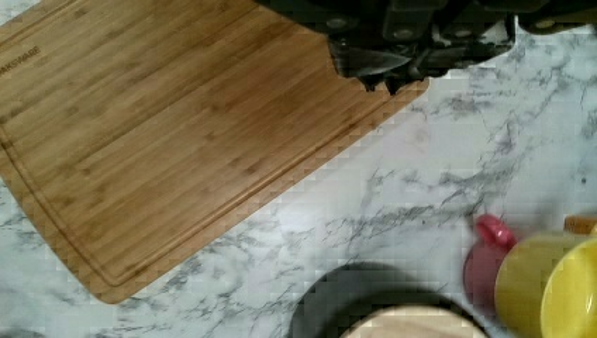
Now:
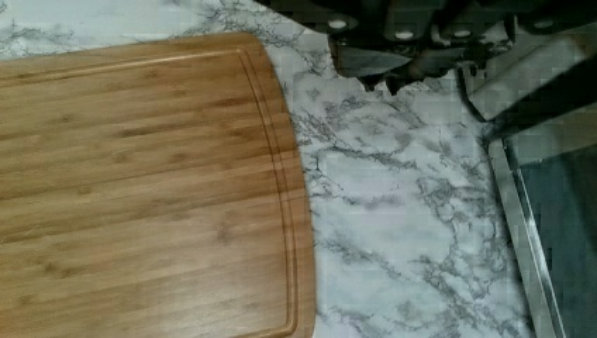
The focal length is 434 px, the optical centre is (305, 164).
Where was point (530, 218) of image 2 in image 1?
out of view
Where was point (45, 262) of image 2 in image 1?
[208, 106]
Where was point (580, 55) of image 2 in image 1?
out of view
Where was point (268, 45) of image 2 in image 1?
out of view
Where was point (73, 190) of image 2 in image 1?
[200, 46]
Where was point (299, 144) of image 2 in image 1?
out of view
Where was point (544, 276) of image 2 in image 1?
out of view
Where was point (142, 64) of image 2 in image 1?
out of view
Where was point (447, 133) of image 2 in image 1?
out of view
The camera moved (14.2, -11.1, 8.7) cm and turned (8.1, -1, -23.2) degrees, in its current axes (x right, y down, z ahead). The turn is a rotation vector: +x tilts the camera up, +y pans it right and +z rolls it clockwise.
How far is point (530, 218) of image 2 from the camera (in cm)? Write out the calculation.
Same point in image 1: out of view, so can't triangulate
Estimated depth ~ 38.1 cm
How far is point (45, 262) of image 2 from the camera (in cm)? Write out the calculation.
Same point in image 1: (208, 106)
Lens distortion: small
With the camera's turn undone = (208, 106) rotated by (-8.1, 1, 23.2) degrees = (235, 135)
Disparity in x = 235 - 45 = 190 px
Pixels from centre = 235 - 305 = -70 px
Depth = (focal length * move right - pixels from centre * move ahead) / disparity = (434 * 14.2 - (-70) * 8.7) / 190 = (6162.8 - (-609)) / 190 = 6771.8 / 190 = 35.6 cm
